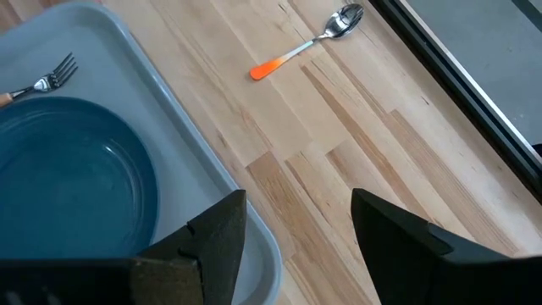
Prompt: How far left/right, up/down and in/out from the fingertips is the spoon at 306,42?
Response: 3 cm right / 7 cm up / 31 cm forward

